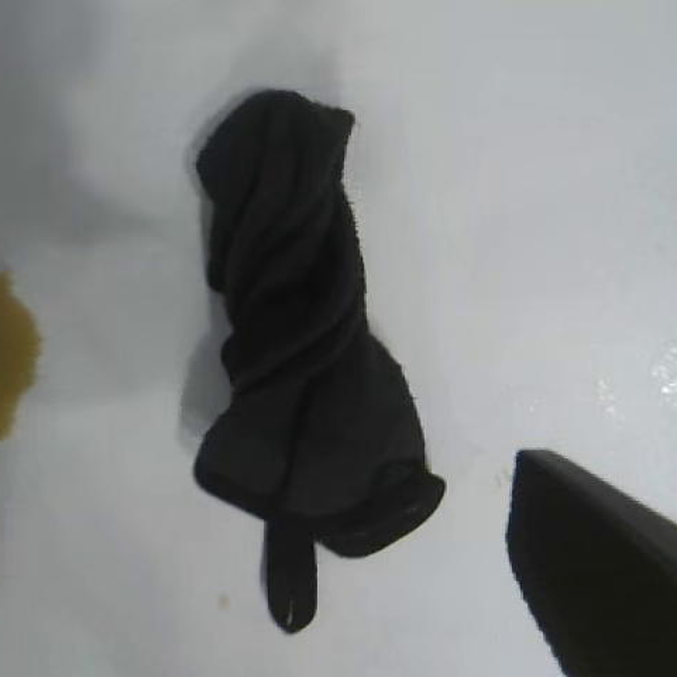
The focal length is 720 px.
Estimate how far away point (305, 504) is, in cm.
20.3
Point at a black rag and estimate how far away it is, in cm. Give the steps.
Pixel: (316, 444)
Edges: (229, 116), (337, 553)
Span in pixels = sqrt((337 - 229)**2 + (553 - 116)**2) = 450 px
Actual span ~ 13.4 cm
Depth = focal length * actual span / span in pixels = 720 * 13.4 / 450 = 21.4 cm
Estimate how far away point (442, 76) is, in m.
0.220
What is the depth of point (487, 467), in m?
0.224
